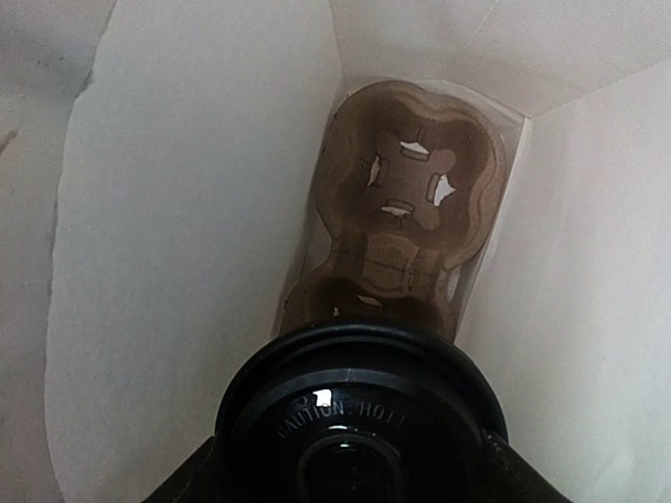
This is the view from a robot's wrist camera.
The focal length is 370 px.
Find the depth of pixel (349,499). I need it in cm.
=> 7.9 centimeters
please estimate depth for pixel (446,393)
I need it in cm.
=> 8.2 centimeters
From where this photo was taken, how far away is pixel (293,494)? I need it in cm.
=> 8.1 centimeters
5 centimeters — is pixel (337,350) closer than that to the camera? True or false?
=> false
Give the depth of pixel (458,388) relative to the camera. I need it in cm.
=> 9.0 centimeters
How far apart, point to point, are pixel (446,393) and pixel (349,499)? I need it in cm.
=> 3.7 centimeters
